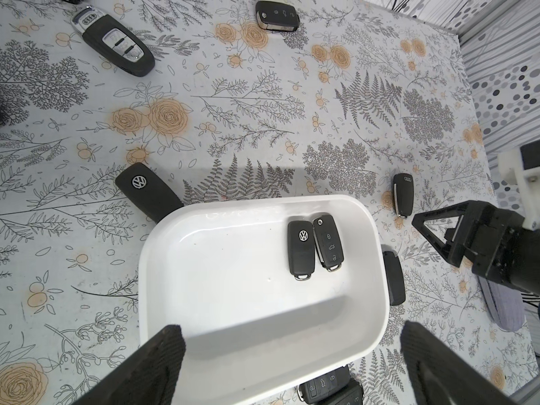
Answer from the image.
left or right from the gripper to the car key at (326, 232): Right
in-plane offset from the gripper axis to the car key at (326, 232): Right 50 mm / down 79 mm
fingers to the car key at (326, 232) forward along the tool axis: 190 mm
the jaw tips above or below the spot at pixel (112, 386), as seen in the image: Above
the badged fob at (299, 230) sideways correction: Right 14 mm
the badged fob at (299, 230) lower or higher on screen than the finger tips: Higher
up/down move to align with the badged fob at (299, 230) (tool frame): Down 68 mm
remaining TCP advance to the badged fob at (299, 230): 179 mm
